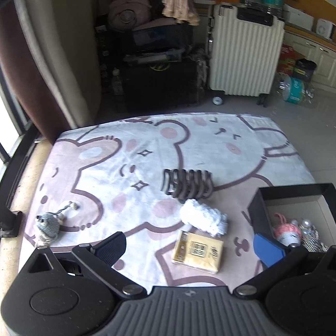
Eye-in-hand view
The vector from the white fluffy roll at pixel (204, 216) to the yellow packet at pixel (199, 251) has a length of 6 centimetres.
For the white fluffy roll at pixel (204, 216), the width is 4 centimetres.
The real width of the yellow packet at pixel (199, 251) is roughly 8 centimetres.
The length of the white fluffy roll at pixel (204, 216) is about 9 centimetres.
